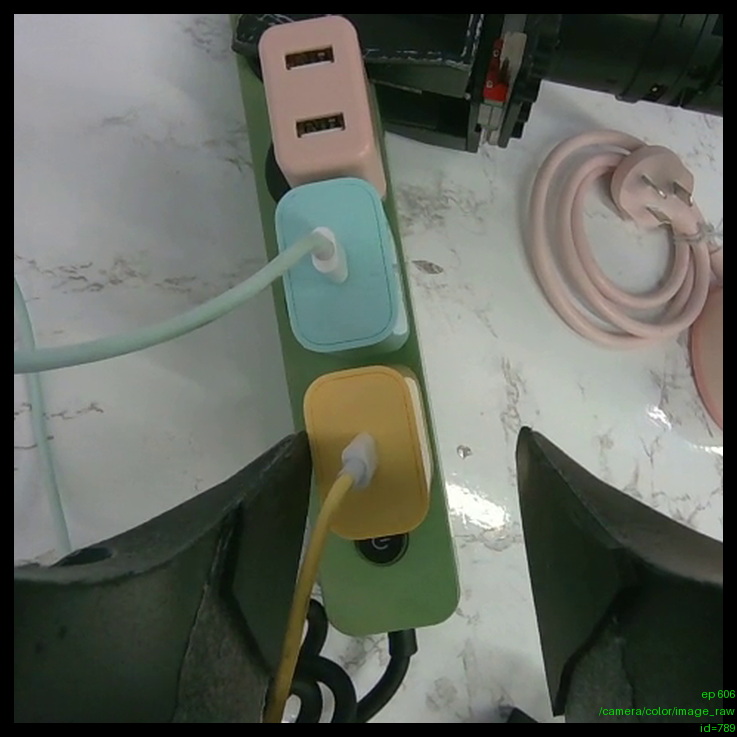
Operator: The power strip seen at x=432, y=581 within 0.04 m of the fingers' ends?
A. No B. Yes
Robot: A. No
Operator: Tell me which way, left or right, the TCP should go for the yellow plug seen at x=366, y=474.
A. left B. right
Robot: A. left
